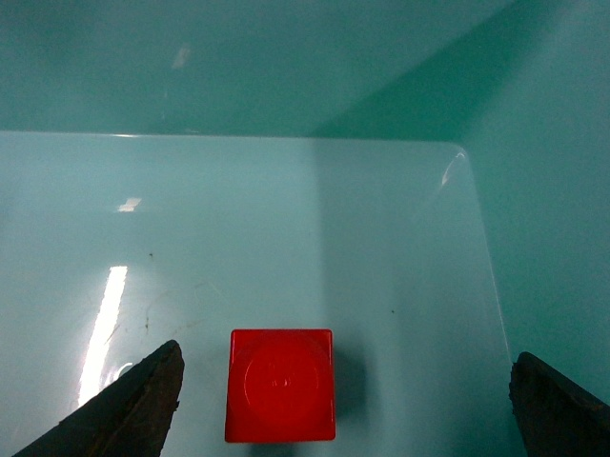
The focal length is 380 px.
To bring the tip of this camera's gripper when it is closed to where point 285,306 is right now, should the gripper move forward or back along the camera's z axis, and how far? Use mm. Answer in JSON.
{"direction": "forward", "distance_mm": 48}

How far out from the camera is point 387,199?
0.544 ft

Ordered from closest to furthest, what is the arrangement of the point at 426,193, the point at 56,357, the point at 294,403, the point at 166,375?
the point at 166,375
the point at 294,403
the point at 56,357
the point at 426,193

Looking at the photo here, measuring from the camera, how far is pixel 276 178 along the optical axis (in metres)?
0.17

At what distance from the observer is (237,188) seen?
0.16 meters

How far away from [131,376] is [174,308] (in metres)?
0.07

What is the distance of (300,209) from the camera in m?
0.16

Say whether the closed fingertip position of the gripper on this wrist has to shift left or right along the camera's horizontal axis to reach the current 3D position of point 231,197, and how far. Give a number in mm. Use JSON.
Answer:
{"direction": "left", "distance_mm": 43}

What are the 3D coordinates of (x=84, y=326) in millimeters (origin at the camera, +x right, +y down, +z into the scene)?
(-86, 34, 144)

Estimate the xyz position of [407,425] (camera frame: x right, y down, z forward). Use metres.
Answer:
(0.035, 0.068, 0.137)

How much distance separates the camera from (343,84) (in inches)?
5.70

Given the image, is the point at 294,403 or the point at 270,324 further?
the point at 270,324

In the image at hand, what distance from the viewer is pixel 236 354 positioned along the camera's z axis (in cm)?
11.5

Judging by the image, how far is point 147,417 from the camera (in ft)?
0.24

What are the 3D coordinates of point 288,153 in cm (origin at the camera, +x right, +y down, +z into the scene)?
(-1.0, -3.7, 17.1)

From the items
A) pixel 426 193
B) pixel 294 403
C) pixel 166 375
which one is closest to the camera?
pixel 166 375

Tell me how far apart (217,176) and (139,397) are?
0.11 metres

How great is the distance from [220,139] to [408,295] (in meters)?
0.11

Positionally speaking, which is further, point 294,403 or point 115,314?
point 115,314

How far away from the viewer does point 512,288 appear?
0.505 ft

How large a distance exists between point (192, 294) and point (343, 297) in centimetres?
5.9

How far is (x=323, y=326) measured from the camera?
0.484 ft

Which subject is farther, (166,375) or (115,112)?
(115,112)

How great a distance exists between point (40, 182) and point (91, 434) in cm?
13.6

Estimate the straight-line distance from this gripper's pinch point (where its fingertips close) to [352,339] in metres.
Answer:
0.05

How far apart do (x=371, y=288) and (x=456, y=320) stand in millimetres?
35

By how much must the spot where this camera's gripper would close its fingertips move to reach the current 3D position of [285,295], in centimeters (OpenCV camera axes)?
(-1.9, 0.0, 4.9)
